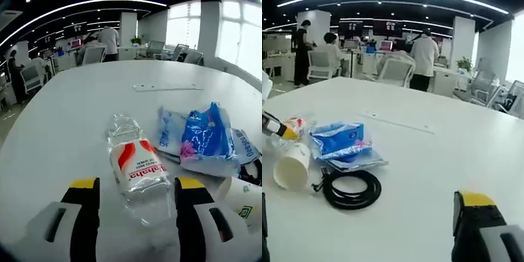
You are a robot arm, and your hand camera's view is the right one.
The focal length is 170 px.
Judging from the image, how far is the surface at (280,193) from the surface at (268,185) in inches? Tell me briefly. Roughly 1.4 inches.
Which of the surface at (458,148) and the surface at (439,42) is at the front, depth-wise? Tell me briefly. Closer: the surface at (458,148)
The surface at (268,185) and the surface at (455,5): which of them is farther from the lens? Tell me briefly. It would be the surface at (455,5).
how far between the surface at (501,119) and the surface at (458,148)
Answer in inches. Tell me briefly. It's about 24.1 inches.
